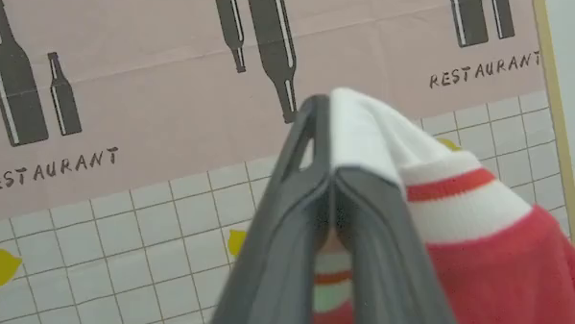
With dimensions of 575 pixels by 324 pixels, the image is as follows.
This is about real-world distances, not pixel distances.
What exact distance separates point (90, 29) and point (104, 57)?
37 mm

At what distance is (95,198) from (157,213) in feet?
0.259

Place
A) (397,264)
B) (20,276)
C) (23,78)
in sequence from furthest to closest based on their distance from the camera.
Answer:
(20,276)
(23,78)
(397,264)

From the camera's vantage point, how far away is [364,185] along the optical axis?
0.080 m

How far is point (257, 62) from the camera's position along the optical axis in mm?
598

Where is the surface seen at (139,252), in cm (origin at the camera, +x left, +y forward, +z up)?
(18.8, 63.7, -11.2)

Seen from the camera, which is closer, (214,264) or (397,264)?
(397,264)

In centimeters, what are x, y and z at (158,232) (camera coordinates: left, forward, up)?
(16.4, 63.4, -8.7)

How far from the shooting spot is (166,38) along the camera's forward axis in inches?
22.79

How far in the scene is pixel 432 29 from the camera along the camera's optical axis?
2.010 feet

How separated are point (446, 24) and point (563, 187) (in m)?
0.303

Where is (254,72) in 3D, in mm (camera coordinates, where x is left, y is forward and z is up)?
(43, 601, 116)

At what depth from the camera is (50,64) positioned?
1.874 feet

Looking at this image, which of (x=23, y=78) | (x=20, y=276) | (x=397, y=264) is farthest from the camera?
(x=20, y=276)

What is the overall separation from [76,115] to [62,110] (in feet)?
0.056

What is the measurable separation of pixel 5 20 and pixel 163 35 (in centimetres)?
18.6

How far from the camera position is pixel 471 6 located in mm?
611

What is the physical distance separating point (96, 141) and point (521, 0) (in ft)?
1.978

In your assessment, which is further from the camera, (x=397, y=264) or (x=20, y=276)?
(x=20, y=276)

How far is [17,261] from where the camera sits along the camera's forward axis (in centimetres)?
62.3

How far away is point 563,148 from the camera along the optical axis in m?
0.670

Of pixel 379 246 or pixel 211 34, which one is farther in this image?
pixel 211 34

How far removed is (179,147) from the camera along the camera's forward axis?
612mm
